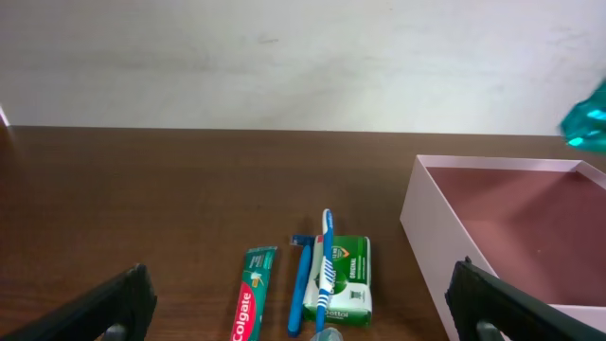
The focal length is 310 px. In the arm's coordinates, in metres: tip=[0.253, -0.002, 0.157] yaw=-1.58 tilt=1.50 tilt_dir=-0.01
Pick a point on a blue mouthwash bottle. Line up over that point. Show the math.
Blue mouthwash bottle: at (583, 123)
Going straight down, the gripper lands: below the picture
Gap right in the picture ≈ 0.223 m
Gap up in the picture ≈ 0.164 m
Picture right, in the arm's axes = (cos(yaw), sin(yaw)) = (cos(-1.58), sin(-1.58)) = (-0.009, -1.000)
Picture up, in the arm's axes = (-sin(yaw), cos(yaw)) = (1.000, -0.009)
Move = gap right × picture right + gap up × picture up = 0.223 × (-0.009, -1.000) + 0.164 × (1.000, -0.009) = (0.162, -0.224) m
Target = tip + move = (0.253, -0.002) + (0.162, -0.224) = (0.415, -0.226) m
Distance to move = √(0.162² + (-0.224)²) = 0.276 m
Lined up before the move (within 0.02 m)? 0.276 ≥ 0.02, so no
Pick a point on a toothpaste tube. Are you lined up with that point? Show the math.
Toothpaste tube: at (259, 256)
Going straight down, the gripper lands: below the picture
Gap right in the picture ≈ -0.038 m
Gap up in the picture ≈ 0.162 m
Picture right, in the arm's axes = (cos(yaw), sin(yaw)) = (cos(-1.58), sin(-1.58)) = (-0.009, -1.000)
Picture up, in the arm's axes = (-sin(yaw), cos(yaw)) = (1.000, -0.009)
Move = gap right × picture right + gap up × picture up = -0.038 × (-0.009, -1.000) + 0.162 × (1.000, -0.009) = (0.162, 0.037) m
Target = tip + move = (0.253, -0.002) + (0.162, 0.037) = (0.415, 0.035) m
Distance to move = √(0.162² + 0.037²) = 0.166 m
Lined up (within 0.02 m)? 0.166 ≥ 0.02, so no
